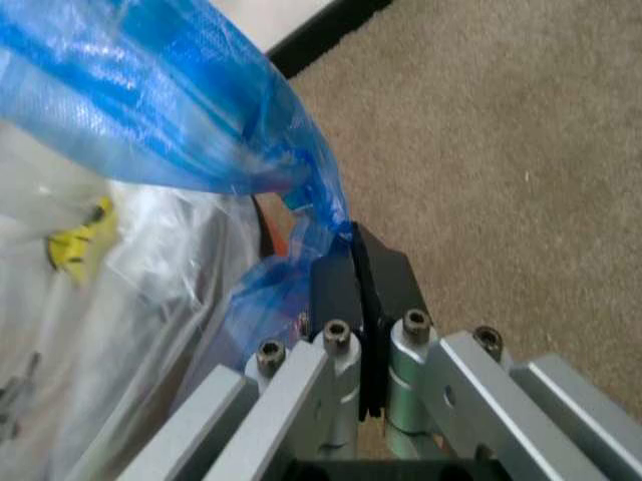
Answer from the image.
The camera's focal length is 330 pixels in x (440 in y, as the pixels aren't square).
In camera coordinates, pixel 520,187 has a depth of 34.2 centimeters.
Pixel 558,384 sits 6.8 centimeters from the camera.
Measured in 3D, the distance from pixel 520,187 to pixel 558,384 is 32.6 centimeters.
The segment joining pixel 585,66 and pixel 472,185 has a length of 15.5 centimeters.
